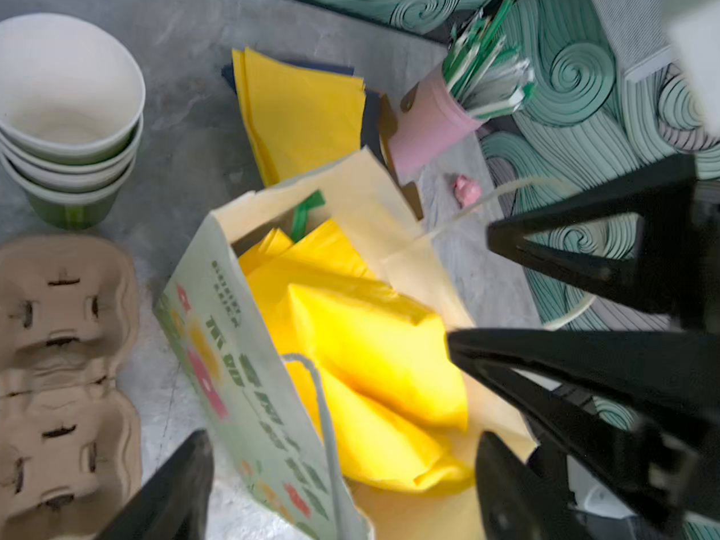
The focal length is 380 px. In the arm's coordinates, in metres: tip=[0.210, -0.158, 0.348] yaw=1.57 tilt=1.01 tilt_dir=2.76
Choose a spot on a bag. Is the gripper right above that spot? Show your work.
Bag: at (209, 315)
Going straight down, the gripper lands at: (153, 430)
Gap right in the image ≈ -0.004 m
Gap up in the image ≈ 0.061 m
Image right, in the arm's axes = (cos(yaw), sin(yaw)) = (cos(1.57), sin(1.57)) = (0.001, 1.000)
Image up, in the arm's axes = (-sin(yaw), cos(yaw)) = (-1.000, 0.001)
Move = gap right × image right + gap up × image up = -0.004 × (0.001, 1.000) + 0.061 × (-1.000, 0.001) = (-0.061, -0.004) m
New position = tip + move = (0.210, -0.158) + (-0.061, -0.004) = (0.149, -0.162) m
Distance to move = √((-0.061)² + (-0.004)²) = 0.061 m
Lined up (within 0.02 m)? 0.061 ≥ 0.02, so no
